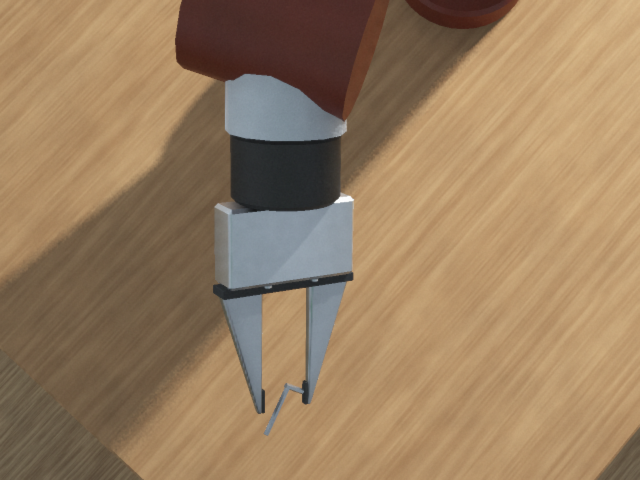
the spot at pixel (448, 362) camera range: 105 centimetres
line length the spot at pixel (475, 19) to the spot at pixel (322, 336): 44 centimetres
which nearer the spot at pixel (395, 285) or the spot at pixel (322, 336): the spot at pixel (322, 336)
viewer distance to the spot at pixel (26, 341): 106 centimetres
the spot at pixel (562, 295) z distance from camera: 107 centimetres
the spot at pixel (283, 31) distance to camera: 68 centimetres
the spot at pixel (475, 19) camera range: 111 centimetres
